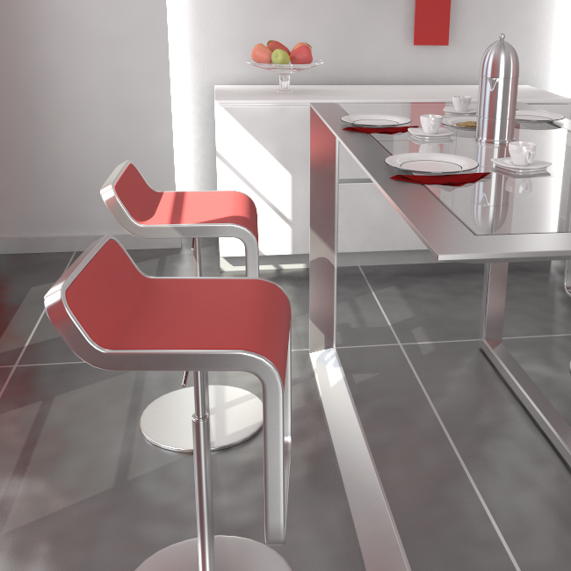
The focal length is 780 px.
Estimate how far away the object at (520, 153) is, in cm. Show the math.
Endpoints: (508, 149), (536, 149)
True size ≈ 6.4 cm
Apparent size = 536 − 508 = 28 px
Depth = focal length × true size ÷ apparent size = 780 × 6.4 ÷ 28 = 178.3 cm
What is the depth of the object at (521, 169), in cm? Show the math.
Endpoints: (491, 160), (550, 165)
True size ≈ 14.0 cm
Apparent size = √((550 − 491)² + (165 − 160)²) = 59 px
Depth = focal length × true size ÷ apparent size = 780 × 14.0 ÷ 59 = 185.1 cm
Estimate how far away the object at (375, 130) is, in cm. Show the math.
Endpoints: (345, 127), (417, 127)
True size ≈ 20.7 cm
Apparent size = 417 − 345 = 72 px
Depth = focal length × true size ÷ apparent size = 780 × 20.7 ÷ 72 = 224.2 cm
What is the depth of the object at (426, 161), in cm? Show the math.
Endpoints: (386, 163), (478, 163)
True size ≈ 21.0 cm
Apparent size = 478 − 386 = 92 px
Depth = focal length × true size ÷ apparent size = 780 × 21.0 ÷ 92 = 178.0 cm
